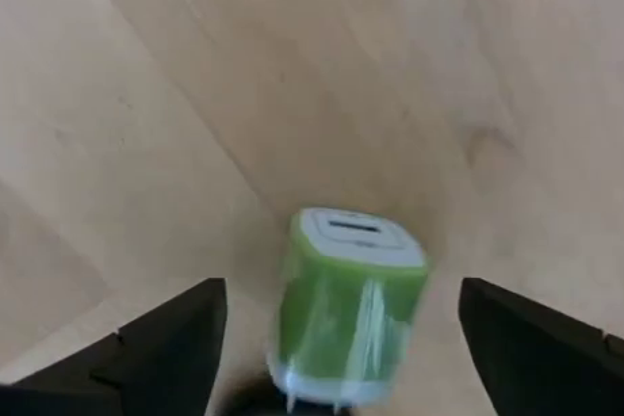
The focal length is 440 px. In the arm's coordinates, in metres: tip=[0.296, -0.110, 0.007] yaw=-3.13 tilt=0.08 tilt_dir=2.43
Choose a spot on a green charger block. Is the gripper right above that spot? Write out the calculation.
Green charger block: at (356, 260)
Going straight down, the gripper lands at: (341, 295)
Error right in the image ≈ 0.001 m
Error up in the image ≈ 0.017 m
Image right, in the arm's axes = (cos(yaw), sin(yaw)) = (cos(-3.13), sin(-3.13)) = (-1.000, -0.012)
Image up, in the arm's axes = (-sin(yaw), cos(yaw)) = (0.012, -1.000)
Move = error right * image right + error up * image up = 0.001 * (-1.000, -0.012) + 0.017 * (0.012, -1.000) = (-0.001, -0.017) m
Target = tip + move = (0.296, -0.110) + (-0.001, -0.017) = (0.295, -0.127) m
Distance to move = sqrt((-0.001)^2 + (-0.017)^2) = 0.017 m
Lined up (within 0.02 m)? 0.017 < 0.02, so yes
